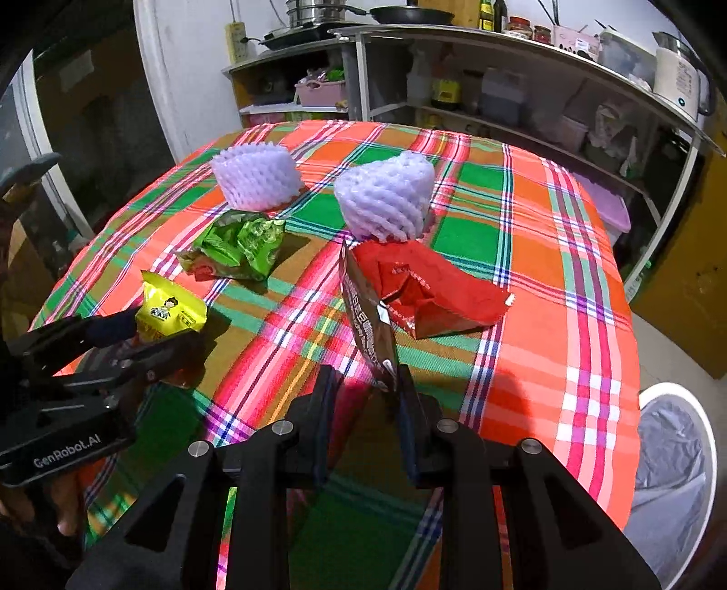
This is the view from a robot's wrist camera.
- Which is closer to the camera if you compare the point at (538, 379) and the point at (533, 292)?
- The point at (538, 379).
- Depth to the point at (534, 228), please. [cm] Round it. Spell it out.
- Eighteen centimetres.
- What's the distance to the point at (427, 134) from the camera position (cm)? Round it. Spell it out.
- Thirty centimetres.
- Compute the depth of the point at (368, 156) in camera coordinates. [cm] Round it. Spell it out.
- Twenty-seven centimetres.
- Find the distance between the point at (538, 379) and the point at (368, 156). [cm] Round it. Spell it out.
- Twenty-six centimetres.
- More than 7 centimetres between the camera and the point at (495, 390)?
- Yes.
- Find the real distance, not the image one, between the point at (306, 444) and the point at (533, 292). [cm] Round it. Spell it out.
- Fifteen centimetres.
